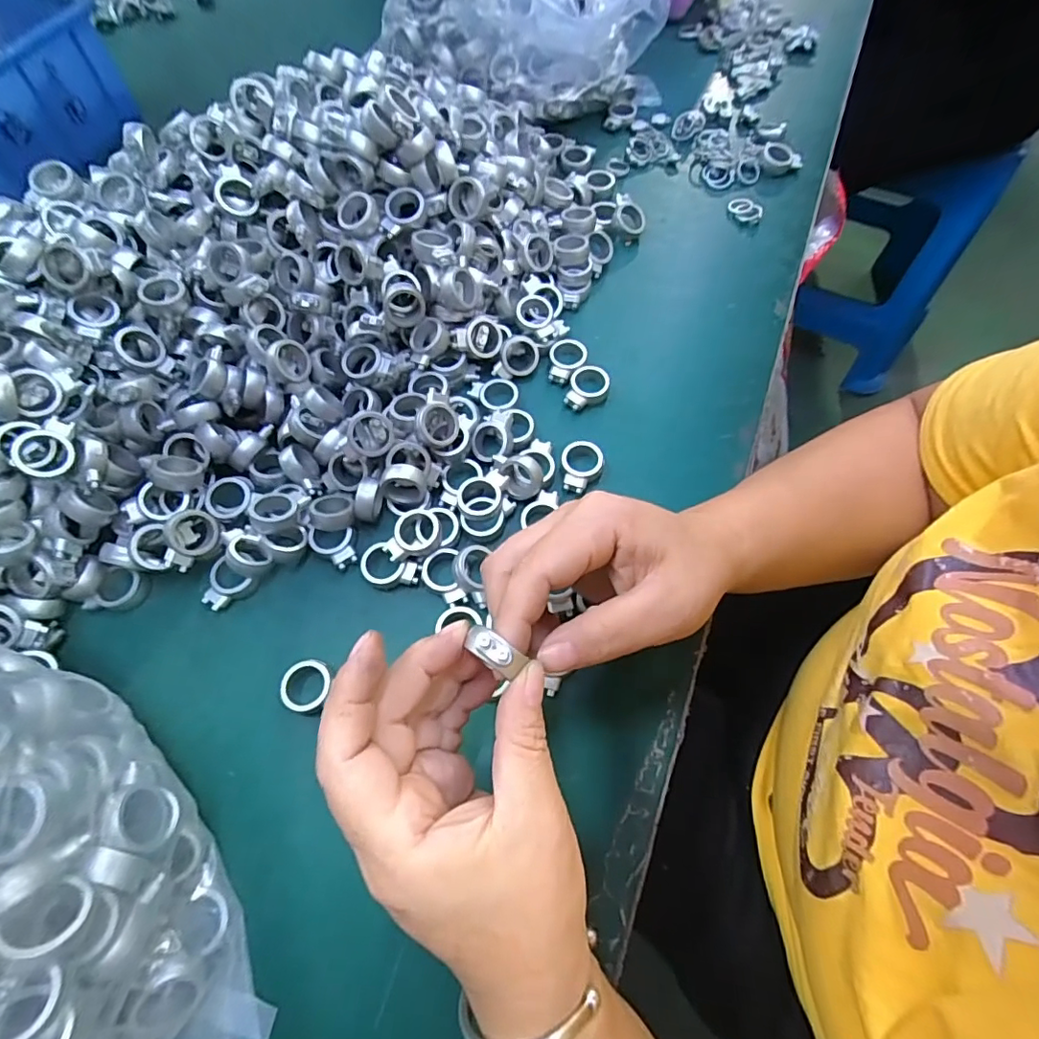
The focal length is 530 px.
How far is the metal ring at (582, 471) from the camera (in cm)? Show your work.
Endpoints: (581, 440), (581, 495)
True size ≈ 3.4 cm
Apparent size = 495 − 440 = 55 px
Distance from the camera = focal length × true size / apparent size = 530 × 3.4 / 55 = 32.8 cm
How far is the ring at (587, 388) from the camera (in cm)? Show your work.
Endpoints: (586, 364), (586, 408)
True size ≈ 2.9 cm
Apparent size = 408 − 364 = 44 px
Distance from the camera = focal length × true size / apparent size = 530 × 2.9 / 44 = 34.9 cm
